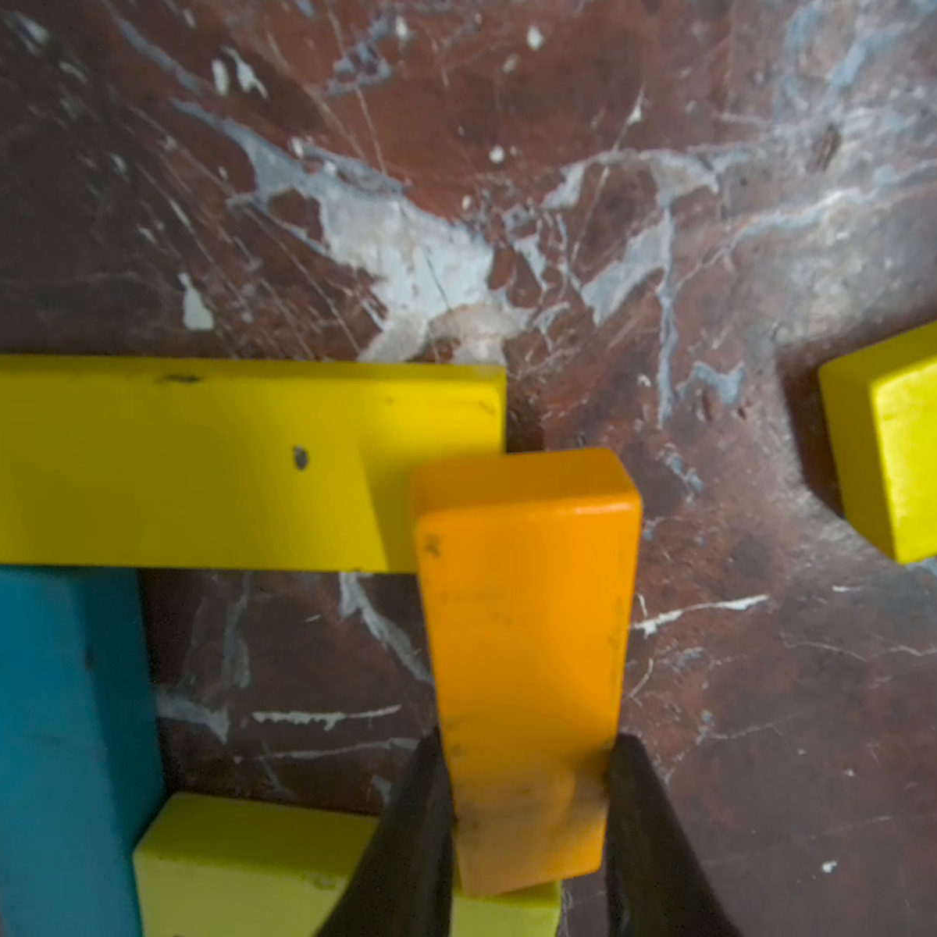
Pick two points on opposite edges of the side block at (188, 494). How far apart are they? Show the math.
Actual span ~ 3.1 cm
Edge pixels: (187, 568), (192, 359)
Span in pixels = sqrt((192 - 187)**2 + (568 - 359)**2) = 209 px
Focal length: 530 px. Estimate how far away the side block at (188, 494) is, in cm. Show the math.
Distance = focal length * actual span / span in pixels = 530 * 3.1 / 209 = 7.9 cm
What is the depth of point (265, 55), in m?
0.075
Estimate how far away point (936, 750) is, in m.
0.115
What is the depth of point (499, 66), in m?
0.076
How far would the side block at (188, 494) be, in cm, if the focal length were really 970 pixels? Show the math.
Distance = focal length * actual span / span in pixels = 970 * 3.1 / 209 = 14.4 cm
